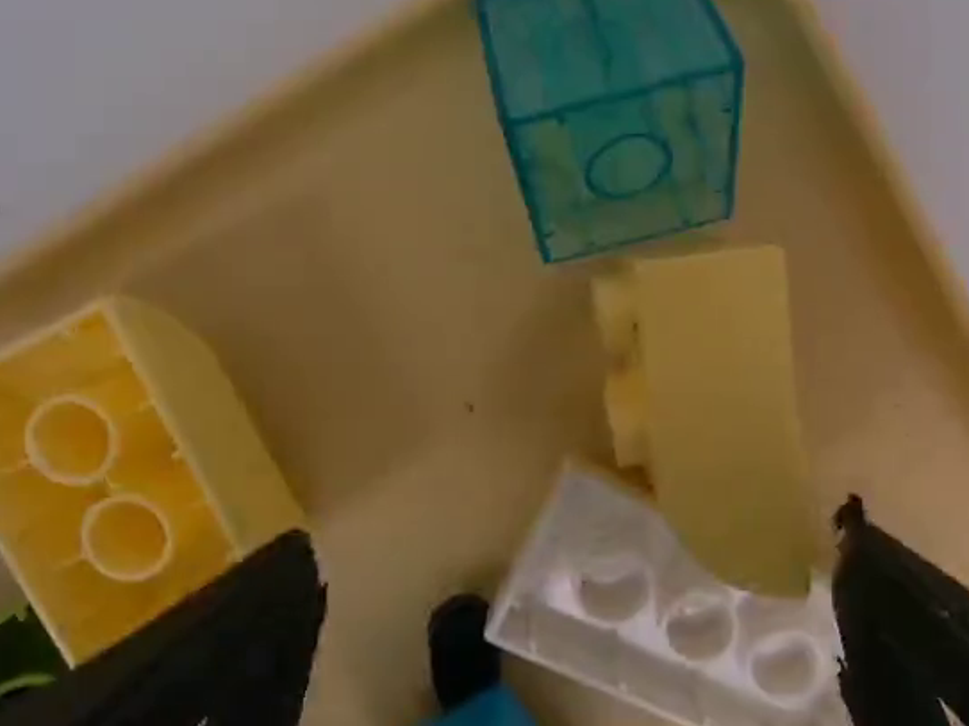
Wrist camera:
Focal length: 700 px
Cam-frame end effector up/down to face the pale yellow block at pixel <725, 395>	Up.
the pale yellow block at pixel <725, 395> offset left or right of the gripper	1.9 cm to the right.
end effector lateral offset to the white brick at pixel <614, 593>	0.6 cm to the right.
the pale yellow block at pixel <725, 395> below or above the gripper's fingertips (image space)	Above.
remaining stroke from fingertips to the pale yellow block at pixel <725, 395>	0.7 cm.
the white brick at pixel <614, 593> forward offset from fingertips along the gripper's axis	1.2 cm.
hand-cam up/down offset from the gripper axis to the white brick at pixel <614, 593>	1.9 cm down.
